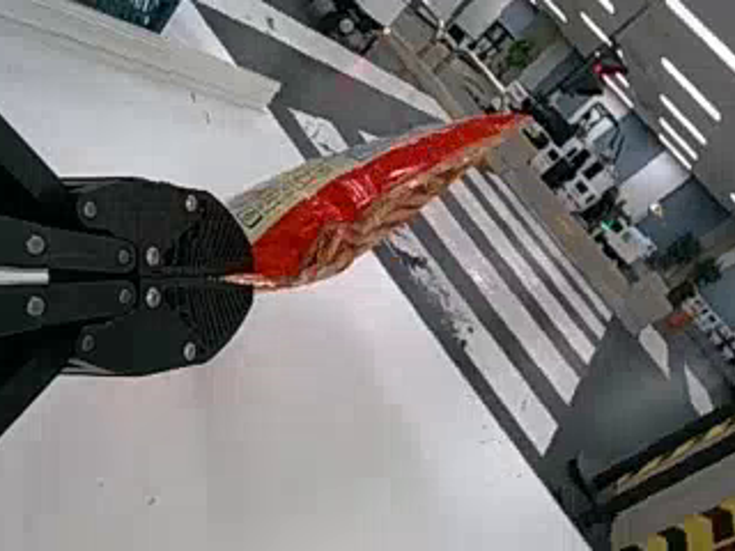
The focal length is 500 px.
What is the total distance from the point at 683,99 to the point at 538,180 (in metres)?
2.715

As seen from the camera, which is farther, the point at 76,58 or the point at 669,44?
the point at 669,44

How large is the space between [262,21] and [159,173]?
3567mm

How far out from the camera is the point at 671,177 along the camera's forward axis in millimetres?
11536

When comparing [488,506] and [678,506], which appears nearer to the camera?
[488,506]

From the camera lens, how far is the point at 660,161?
38.289 ft

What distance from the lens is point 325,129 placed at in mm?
3029

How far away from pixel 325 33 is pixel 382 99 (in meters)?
0.852

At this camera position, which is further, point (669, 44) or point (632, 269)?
point (632, 269)

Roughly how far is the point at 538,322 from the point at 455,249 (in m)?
0.853

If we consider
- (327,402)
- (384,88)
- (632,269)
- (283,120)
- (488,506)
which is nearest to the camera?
(327,402)

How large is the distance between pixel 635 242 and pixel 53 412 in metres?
9.291

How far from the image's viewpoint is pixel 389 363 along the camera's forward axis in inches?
19.39

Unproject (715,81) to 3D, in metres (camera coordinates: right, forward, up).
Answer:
(4.168, 5.603, 2.331)

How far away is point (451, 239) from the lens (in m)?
3.327

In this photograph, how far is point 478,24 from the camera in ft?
46.038

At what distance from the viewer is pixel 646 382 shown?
4.744 metres

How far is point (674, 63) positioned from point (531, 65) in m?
7.611

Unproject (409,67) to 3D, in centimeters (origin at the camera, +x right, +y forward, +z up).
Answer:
(58.8, 673.5, 283.0)

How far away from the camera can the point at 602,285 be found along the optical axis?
615.7cm

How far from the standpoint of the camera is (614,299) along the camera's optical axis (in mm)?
6037

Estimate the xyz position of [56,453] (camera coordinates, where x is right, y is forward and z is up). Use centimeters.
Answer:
(-15.0, 25.4, -8.7)

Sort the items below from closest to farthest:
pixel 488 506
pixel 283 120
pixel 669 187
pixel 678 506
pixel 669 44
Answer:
pixel 488 506 < pixel 678 506 < pixel 283 120 < pixel 669 44 < pixel 669 187
